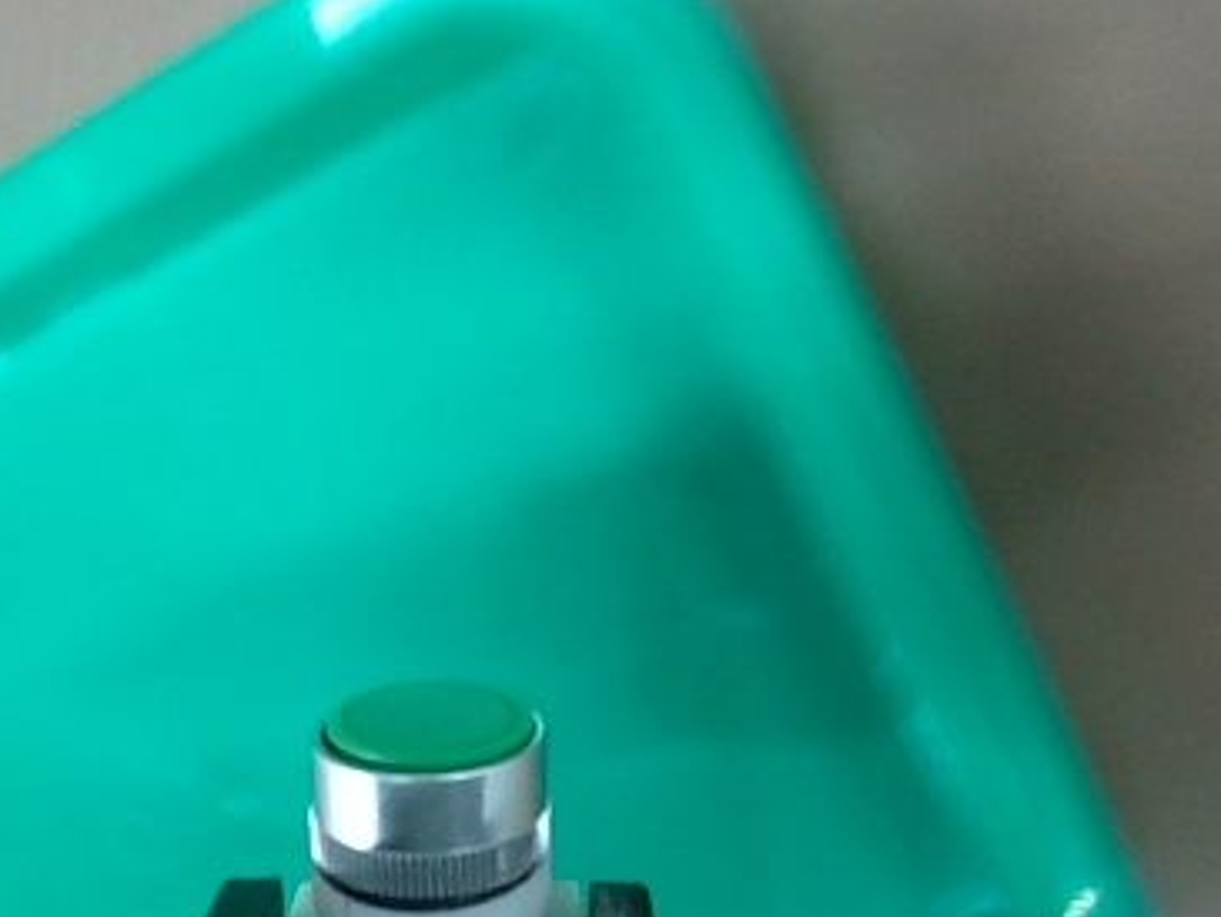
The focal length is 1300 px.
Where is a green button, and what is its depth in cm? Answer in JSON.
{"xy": [429, 727], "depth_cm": 15.5}
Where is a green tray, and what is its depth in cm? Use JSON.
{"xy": [429, 336], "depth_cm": 22.7}
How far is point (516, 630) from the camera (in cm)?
25.0
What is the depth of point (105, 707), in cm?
27.6
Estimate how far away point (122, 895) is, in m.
0.30
